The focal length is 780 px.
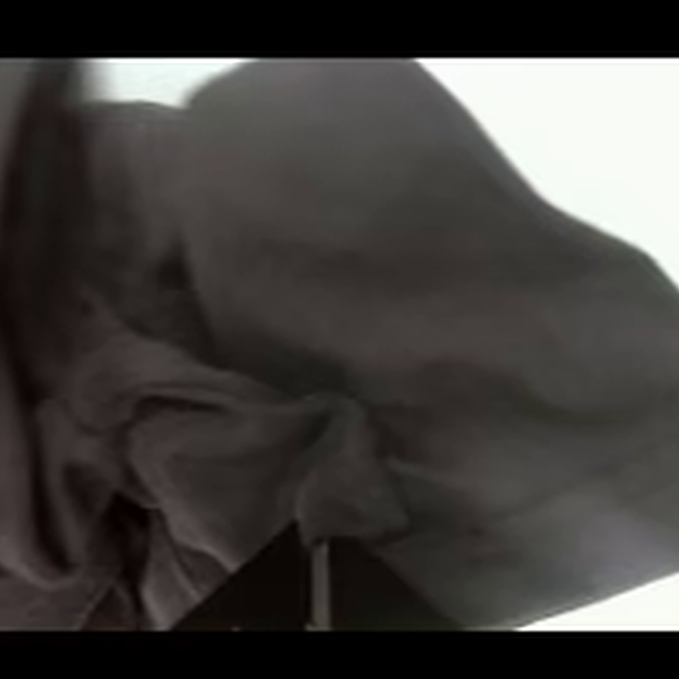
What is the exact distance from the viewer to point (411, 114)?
0.145 meters

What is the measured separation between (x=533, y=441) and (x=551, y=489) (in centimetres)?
1.0

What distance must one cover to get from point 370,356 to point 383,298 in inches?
0.46

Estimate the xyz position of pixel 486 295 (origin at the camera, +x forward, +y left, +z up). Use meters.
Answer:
(0.146, -0.027, 0.008)

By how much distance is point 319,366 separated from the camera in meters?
0.159

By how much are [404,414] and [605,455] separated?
38 millimetres

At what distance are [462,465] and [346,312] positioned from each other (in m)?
0.038

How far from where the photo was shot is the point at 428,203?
0.481 ft

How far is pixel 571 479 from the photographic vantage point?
0.487 ft

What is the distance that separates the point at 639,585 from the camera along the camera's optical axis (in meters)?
0.149

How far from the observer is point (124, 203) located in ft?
0.562

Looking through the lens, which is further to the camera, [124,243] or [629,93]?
[124,243]

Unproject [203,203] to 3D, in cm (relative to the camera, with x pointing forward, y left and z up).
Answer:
(16.2, 2.8, 2.8)

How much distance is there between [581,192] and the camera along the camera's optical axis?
134 mm

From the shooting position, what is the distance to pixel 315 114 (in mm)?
152

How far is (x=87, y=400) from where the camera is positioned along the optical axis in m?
0.165

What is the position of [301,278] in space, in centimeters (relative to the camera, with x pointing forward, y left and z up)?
(15.7, 0.8, 1.2)

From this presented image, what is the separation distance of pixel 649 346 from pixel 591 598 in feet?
0.167

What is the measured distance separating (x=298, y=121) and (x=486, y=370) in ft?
0.196
